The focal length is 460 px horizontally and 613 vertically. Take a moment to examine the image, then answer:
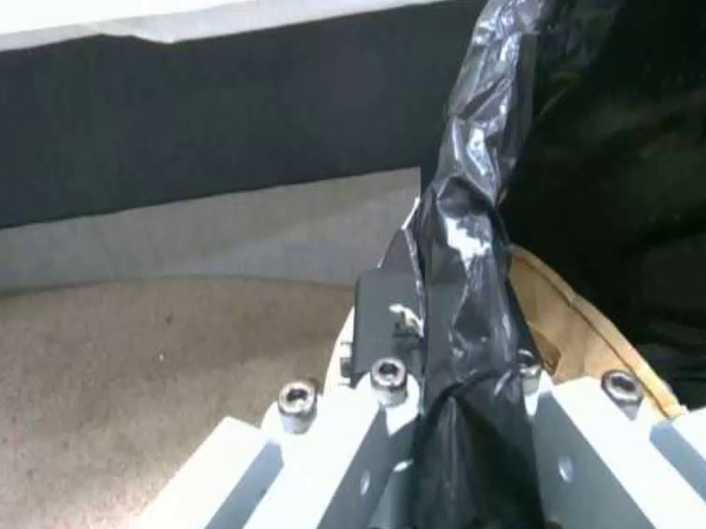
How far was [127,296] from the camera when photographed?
0.609 meters

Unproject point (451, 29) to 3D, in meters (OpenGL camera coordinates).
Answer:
(0.076, 0.137, -0.347)

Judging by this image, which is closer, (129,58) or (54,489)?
(129,58)

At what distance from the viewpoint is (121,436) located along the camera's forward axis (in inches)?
20.07

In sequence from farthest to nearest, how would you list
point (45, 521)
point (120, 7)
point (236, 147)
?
point (45, 521), point (236, 147), point (120, 7)

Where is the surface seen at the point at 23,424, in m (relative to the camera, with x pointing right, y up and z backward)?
(-0.370, -0.135, -0.516)

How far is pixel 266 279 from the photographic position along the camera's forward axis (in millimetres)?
622

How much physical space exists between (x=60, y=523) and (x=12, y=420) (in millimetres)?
125

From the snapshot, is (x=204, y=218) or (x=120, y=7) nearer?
(x=120, y=7)

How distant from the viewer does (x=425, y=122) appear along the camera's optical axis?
0.399 metres

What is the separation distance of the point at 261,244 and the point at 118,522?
27.2 centimetres

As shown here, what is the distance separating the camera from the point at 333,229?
0.550 metres

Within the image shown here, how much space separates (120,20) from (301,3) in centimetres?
11.1

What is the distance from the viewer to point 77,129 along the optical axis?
35.3 cm

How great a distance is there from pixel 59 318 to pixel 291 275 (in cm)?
30.1

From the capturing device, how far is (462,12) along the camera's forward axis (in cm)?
34.1

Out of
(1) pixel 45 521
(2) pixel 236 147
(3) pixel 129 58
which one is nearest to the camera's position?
(3) pixel 129 58

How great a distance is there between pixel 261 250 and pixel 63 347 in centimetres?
25.9

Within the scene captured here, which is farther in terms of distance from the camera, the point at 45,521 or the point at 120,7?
the point at 45,521

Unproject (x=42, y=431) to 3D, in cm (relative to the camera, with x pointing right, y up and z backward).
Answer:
(-34.7, -14.0, -51.2)

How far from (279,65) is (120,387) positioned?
1.204 ft

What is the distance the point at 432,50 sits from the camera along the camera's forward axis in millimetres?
356

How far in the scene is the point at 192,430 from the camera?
51.3 cm
